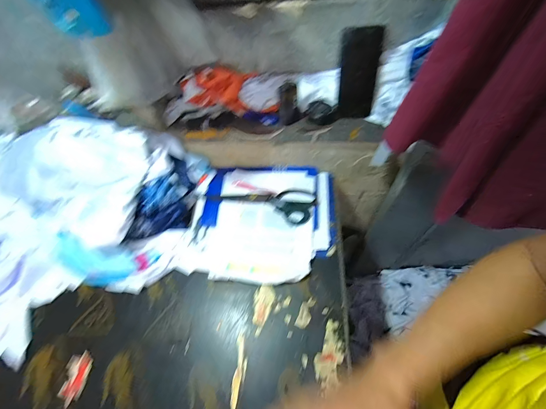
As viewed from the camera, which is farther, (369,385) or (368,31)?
(368,31)

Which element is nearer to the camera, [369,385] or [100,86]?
[369,385]

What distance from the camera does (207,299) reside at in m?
0.57

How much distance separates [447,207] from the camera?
1.466 feet

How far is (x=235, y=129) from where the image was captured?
0.60 m

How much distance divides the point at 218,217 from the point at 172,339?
0.915 feet

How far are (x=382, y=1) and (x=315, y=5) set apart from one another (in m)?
0.12

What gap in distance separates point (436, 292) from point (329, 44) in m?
0.95

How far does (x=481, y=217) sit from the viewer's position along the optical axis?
430 mm

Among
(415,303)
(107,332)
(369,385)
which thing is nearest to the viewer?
(369,385)

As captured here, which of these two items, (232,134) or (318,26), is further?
(232,134)

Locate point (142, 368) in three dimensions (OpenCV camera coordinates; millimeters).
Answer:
(-251, 316, 499)

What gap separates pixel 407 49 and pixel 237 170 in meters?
0.44

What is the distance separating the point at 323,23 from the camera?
17.70 inches

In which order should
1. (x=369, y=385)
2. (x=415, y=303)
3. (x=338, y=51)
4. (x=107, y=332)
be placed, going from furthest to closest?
(x=415, y=303)
(x=107, y=332)
(x=338, y=51)
(x=369, y=385)

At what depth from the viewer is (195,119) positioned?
0.60m

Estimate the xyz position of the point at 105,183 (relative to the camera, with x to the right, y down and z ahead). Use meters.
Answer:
(-0.364, -0.046, 0.565)

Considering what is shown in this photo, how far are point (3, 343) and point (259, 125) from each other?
713mm

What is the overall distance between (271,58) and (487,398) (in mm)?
636

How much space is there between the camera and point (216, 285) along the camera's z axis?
582mm

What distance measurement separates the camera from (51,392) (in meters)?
0.51

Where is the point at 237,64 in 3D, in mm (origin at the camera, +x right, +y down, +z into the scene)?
(-75, -292, 541)

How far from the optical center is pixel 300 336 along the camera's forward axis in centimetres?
51.3
